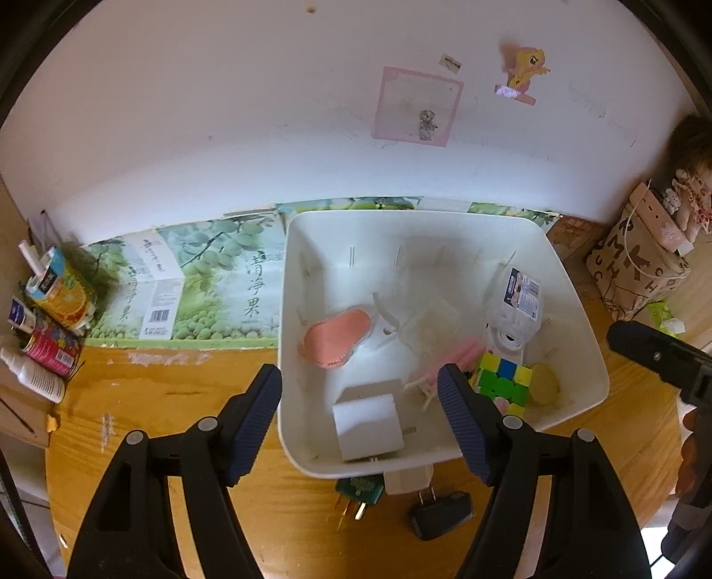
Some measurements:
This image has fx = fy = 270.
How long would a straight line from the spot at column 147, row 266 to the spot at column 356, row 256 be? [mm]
Somewhere around 295 millimetres.

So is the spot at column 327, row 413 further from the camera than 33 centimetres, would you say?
No

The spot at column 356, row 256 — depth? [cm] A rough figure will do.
Looks like 33 centimetres.

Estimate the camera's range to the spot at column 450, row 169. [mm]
247 millimetres from the camera.

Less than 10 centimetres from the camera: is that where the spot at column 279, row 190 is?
No

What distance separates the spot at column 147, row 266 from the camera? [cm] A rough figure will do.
It's about 30 centimetres away.

